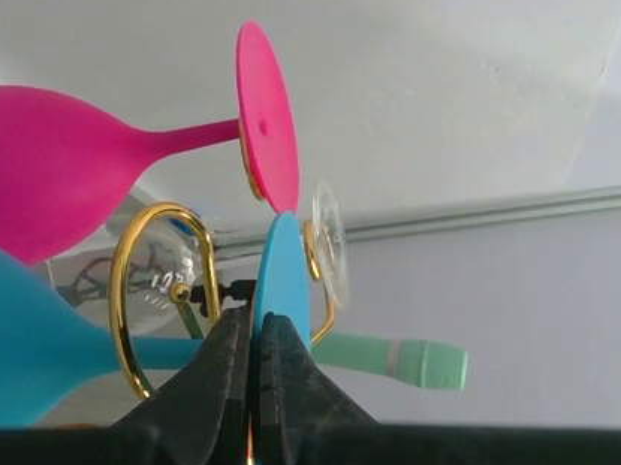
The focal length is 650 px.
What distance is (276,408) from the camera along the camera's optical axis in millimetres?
84

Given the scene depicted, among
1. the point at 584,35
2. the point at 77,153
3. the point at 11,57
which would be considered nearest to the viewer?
the point at 77,153

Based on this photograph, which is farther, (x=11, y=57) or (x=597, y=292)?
(x=597, y=292)

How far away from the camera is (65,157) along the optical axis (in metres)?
0.24

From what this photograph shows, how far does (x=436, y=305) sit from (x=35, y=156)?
90.8 cm

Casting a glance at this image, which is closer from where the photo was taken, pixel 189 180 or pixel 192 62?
pixel 192 62

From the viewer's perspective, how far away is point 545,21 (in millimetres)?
613

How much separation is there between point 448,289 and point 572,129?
0.34m

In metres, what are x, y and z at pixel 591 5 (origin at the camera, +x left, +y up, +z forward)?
(-0.251, 0.204, 0.598)

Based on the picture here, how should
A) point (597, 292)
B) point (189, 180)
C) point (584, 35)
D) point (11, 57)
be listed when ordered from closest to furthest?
point (11, 57) < point (584, 35) < point (189, 180) < point (597, 292)

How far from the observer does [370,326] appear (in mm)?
1091

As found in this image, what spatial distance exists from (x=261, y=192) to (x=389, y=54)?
0.45m

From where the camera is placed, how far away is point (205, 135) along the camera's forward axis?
241 millimetres

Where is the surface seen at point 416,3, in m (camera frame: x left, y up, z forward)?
(-0.091, 0.199, 0.570)

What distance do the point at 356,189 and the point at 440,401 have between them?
362 mm

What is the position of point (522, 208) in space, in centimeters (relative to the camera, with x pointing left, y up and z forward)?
(-34.1, 3.9, 107.3)

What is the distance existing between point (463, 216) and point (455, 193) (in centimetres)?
7.8

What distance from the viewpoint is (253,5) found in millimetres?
546

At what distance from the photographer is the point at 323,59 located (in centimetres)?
63.5

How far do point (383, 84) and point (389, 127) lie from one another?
10.3 centimetres

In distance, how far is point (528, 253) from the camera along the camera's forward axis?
1.07 meters

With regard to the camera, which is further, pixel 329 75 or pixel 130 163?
pixel 329 75

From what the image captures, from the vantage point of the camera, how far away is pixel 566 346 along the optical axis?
39.96 inches
